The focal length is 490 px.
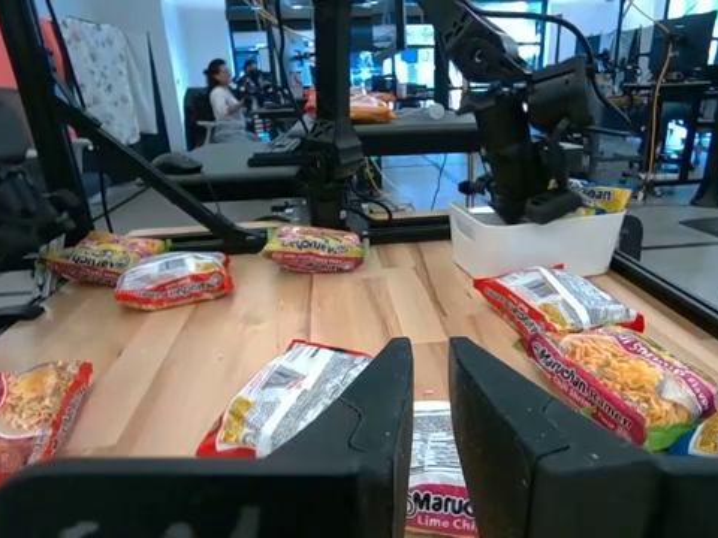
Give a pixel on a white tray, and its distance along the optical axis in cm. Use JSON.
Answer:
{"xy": [513, 238], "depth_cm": 54.3}

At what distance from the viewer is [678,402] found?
0.309 metres

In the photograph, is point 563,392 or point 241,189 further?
point 241,189

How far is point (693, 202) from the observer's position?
11.961ft

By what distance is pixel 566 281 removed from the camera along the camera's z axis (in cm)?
47.6

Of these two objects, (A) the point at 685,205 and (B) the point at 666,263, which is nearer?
(B) the point at 666,263

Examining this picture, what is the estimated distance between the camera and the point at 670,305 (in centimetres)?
50.0

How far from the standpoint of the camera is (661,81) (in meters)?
3.446

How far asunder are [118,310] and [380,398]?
0.579m

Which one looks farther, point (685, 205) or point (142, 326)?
point (685, 205)

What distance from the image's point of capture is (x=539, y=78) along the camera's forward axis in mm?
524

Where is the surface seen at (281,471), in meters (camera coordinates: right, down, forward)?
(-0.005, 0.014, 0.035)

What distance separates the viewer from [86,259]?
63.1cm

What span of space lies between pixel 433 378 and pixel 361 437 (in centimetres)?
36.5

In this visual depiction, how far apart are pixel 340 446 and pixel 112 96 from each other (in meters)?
4.565

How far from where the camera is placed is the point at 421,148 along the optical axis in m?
1.075

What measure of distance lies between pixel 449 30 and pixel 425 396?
41.3 cm

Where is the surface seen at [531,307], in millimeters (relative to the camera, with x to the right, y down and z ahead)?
(157, 35, 433)
